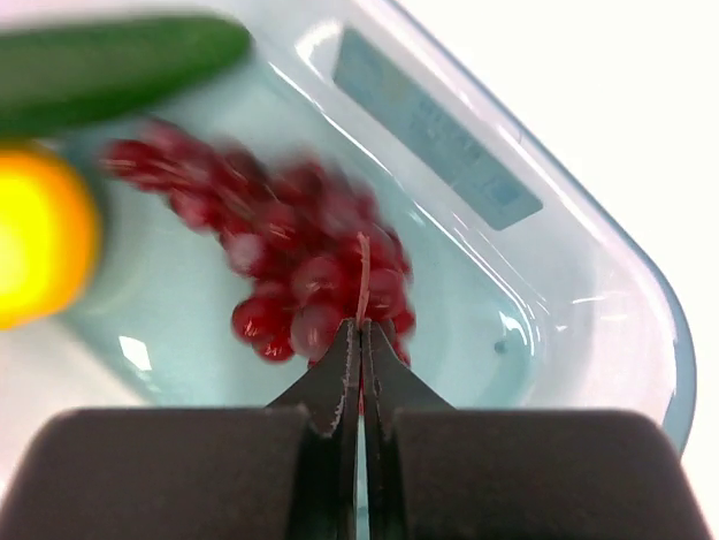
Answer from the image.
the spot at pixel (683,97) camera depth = 30 cm.
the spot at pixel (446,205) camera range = 27 cm.
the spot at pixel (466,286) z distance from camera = 28 cm.
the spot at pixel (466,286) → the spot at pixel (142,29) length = 22 cm.
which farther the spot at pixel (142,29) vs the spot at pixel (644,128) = The spot at pixel (644,128).
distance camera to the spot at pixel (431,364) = 27 cm.
